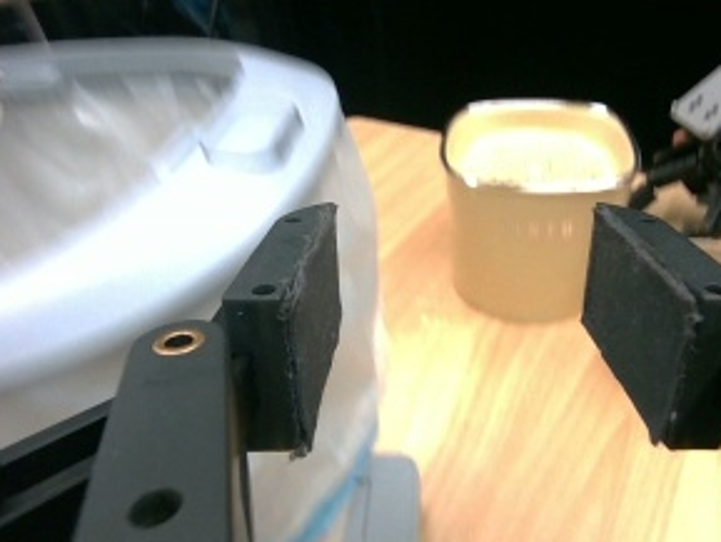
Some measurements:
For this image, is pixel [200, 38] less than 1 meter away from the camera?
(a) No (b) Yes
a
How far is pixel [382, 473] located from pixel [712, 16]?
(a) 0.377 meters (b) 0.853 meters (c) 1.283 meters (d) 0.567 meters
b
Can you tell how far pixel [712, 16] is from the camera?
(a) 1.190 meters (b) 0.757 meters
b
